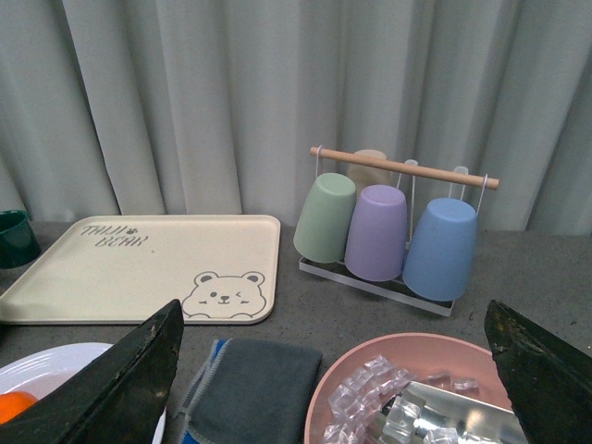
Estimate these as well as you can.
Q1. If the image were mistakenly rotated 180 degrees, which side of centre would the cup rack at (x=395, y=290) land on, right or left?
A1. left

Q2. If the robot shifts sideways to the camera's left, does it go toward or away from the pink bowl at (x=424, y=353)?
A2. away from

